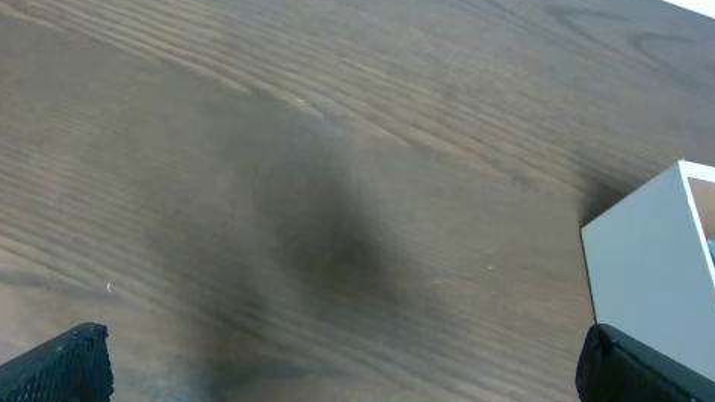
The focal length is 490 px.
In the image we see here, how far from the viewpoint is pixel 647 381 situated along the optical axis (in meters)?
0.078

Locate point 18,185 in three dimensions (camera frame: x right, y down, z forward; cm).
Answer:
(-21.8, -1.0, 30.4)

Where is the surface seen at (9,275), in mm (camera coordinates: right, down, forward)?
(-203, 44, 278)

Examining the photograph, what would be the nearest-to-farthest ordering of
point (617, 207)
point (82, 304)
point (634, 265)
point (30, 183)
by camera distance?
point (82, 304)
point (30, 183)
point (634, 265)
point (617, 207)

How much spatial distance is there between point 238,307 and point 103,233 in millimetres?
97

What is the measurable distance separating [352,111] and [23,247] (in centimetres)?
24.9

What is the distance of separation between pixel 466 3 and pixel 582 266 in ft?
0.943

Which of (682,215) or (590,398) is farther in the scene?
(682,215)

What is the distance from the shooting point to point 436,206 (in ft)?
1.227

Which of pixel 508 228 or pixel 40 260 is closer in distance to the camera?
pixel 40 260

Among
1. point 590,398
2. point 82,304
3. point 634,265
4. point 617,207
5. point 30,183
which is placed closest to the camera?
point 590,398

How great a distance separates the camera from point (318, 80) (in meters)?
0.406

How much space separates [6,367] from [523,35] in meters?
0.519

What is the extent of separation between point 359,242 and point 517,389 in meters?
0.138

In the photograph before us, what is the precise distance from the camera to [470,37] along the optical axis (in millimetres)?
478

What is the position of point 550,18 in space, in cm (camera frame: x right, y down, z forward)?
(20.7, -19.5, 52.3)

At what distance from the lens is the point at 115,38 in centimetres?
37.9

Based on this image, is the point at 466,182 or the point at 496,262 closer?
the point at 496,262

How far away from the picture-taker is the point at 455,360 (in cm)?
32.1

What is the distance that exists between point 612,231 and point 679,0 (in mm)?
410

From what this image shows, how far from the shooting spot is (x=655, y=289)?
306mm

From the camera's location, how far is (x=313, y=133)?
1.243ft

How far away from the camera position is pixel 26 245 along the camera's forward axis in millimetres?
288
